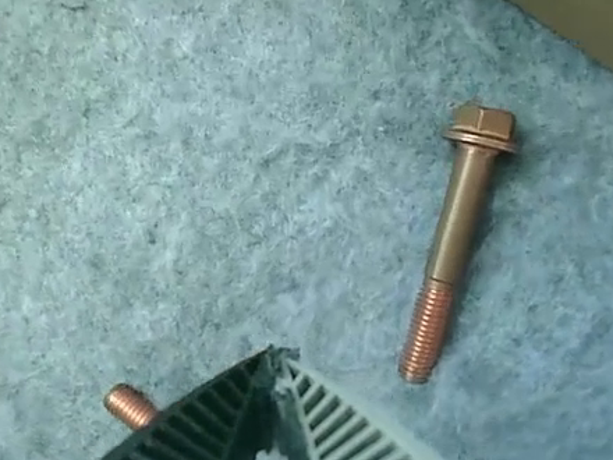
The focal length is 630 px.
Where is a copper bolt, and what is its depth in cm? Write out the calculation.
Location: (479, 131)
Opposite edges: (437, 360), (486, 107)
Apparent size = √((486 − 437)² + (360 − 107)²) = 258 px
True size ≈ 6.7 cm
Distance from the camera = focal length × true size / apparent size = 630 × 6.7 / 258 = 16.4 cm
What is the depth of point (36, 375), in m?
0.200
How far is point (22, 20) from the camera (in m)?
0.192
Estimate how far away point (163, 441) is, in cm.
9.9
